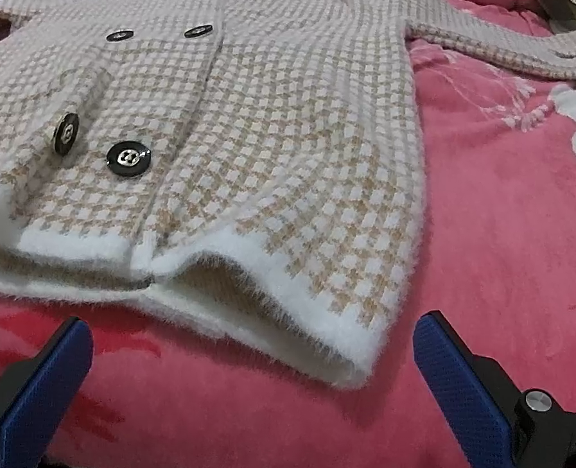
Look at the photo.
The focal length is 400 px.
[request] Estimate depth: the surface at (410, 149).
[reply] around 9.4 inches
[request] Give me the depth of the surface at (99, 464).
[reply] around 6.6 inches
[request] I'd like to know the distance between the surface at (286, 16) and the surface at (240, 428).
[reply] around 16.8 inches
